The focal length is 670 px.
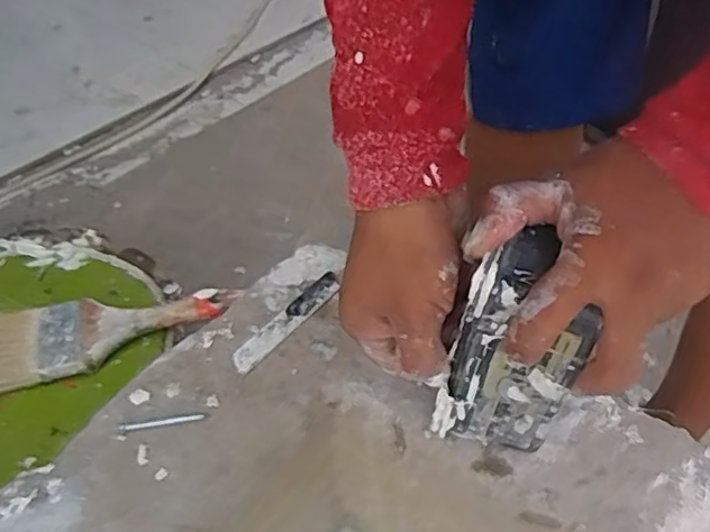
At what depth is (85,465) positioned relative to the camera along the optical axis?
1.301ft

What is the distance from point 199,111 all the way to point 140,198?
0.763 ft

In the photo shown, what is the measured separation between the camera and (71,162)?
1086 mm

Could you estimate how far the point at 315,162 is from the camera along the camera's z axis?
103.6cm

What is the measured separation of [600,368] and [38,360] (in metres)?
0.425

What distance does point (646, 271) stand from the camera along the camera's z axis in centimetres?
28.4

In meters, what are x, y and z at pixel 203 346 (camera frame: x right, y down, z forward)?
(-0.098, 0.053, 0.450)

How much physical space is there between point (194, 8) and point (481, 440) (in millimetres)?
1501

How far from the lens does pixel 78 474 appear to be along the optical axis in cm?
38.9

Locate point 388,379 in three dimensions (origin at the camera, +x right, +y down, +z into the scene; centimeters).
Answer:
(2.2, 7.4, 42.7)

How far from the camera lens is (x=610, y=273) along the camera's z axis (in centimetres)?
28.2

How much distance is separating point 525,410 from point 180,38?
1.449 m

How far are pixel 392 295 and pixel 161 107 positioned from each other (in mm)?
972

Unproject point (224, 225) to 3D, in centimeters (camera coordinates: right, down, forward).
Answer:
(-18.0, -5.6, 96.5)

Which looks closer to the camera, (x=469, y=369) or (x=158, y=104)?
(x=469, y=369)

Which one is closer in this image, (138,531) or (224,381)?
(138,531)

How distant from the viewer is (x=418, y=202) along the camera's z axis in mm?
317

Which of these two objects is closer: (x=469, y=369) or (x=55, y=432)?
(x=469, y=369)

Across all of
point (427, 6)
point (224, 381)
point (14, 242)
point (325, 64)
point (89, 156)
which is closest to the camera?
point (427, 6)

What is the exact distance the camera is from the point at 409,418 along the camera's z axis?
413 mm

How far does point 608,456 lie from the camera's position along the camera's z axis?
384 mm

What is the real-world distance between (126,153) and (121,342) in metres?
0.630

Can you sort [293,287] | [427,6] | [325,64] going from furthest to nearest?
[325,64]
[293,287]
[427,6]
